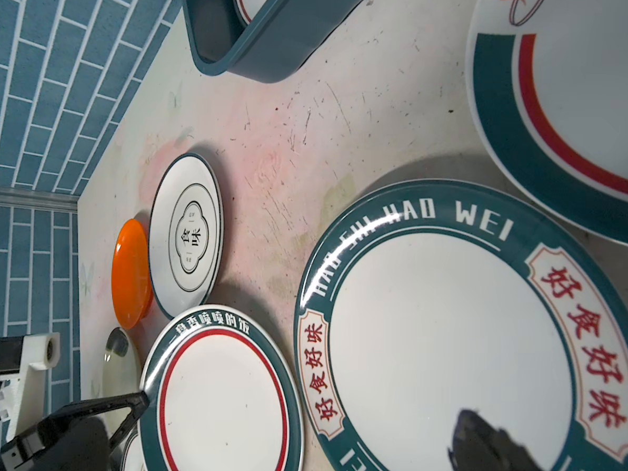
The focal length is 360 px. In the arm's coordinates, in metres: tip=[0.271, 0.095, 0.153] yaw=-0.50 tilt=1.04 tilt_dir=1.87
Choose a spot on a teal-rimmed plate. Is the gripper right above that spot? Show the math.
Teal-rimmed plate: pixel (460, 309)
Going straight down, the gripper lands at: (483, 365)
Gap right in the image ≈ -0.009 m
Gap up in the image ≈ 0.026 m
Image right, in the arm's axes = (cos(yaw), sin(yaw)) = (cos(-0.50), sin(-0.50)) = (0.878, -0.479)
Image up, in the arm's axes = (-sin(yaw), cos(yaw)) = (0.479, 0.878)
Move = gap right × image right + gap up × image up = -0.009 × (0.878, -0.479) + 0.026 × (0.479, 0.878) = (0.005, 0.027) m
New position = tip + move = (0.271, 0.095) + (0.005, 0.027) = (0.276, 0.122) m
Length of the move = √(0.005² + 0.027²) = 0.027 m
Lined up (within 0.02 m)? 0.027 ≥ 0.02, so no
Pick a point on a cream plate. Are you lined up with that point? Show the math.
Cream plate: pixel (618, 63)
Going straight down, the gripper lands at: (483, 365)
Gap right in the image ≈ 0.068 m
Gap up in the image ≈ 0.125 m
Image right, in the arm's axes = (cos(yaw), sin(yaw)) = (cos(-0.50), sin(-0.50)) = (0.878, -0.479)
Image up, in the arm's axes = (-sin(yaw), cos(yaw)) = (0.479, 0.878)
Move = gap right × image right + gap up × image up = 0.068 × (0.878, -0.479) + 0.125 × (0.479, 0.878) = (0.120, 0.077) m
New position = tip + move = (0.271, 0.095) + (0.120, 0.077) = (0.391, 0.172) m
Length of the move = √(0.120² + 0.077²) = 0.143 m
Lined up (within 0.02 m)? 0.143 ≥ 0.02, so no
